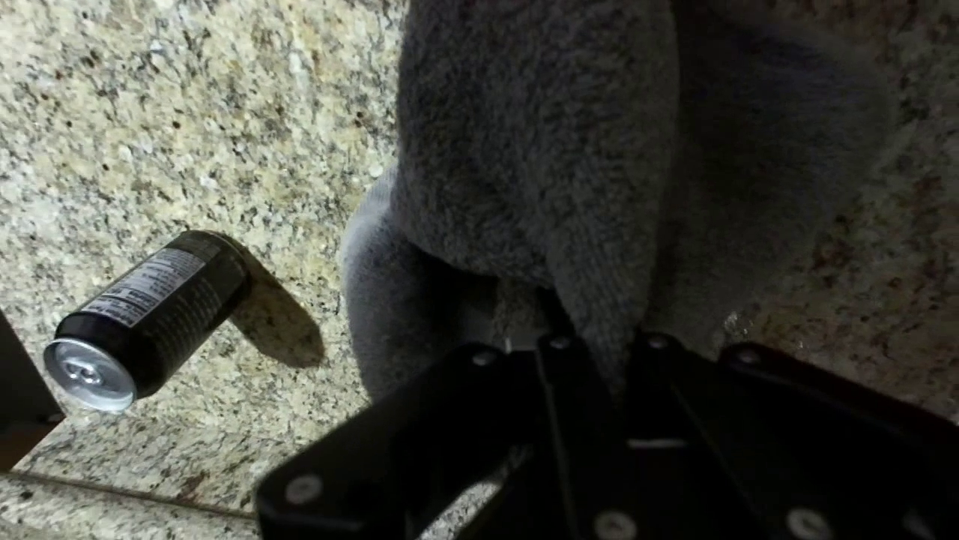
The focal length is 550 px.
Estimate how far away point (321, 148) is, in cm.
34.0
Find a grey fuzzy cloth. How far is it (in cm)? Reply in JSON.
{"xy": [644, 137], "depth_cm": 13.9}
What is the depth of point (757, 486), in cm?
7.6
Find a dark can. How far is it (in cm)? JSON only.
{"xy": [128, 338], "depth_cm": 30.5}
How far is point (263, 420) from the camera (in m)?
0.50
